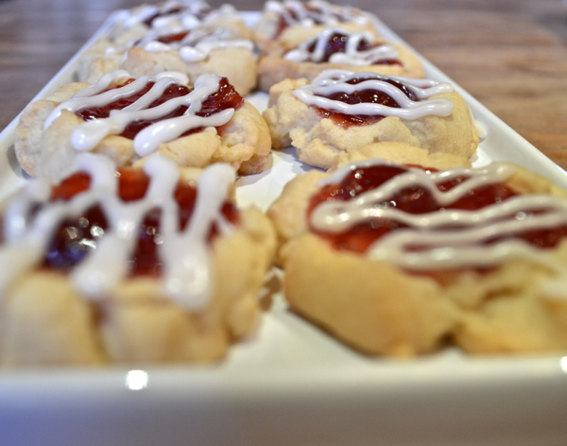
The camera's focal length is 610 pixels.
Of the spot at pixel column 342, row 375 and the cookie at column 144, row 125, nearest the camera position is the spot at pixel column 342, row 375.
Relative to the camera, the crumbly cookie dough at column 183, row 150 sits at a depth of 14.0 cm.
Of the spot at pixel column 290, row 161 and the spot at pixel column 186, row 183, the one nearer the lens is the spot at pixel column 186, row 183.
